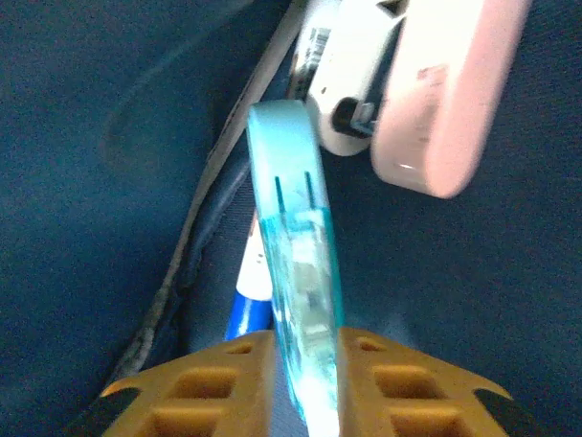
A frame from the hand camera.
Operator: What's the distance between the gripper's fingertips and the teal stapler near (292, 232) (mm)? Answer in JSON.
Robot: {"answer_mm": 31}
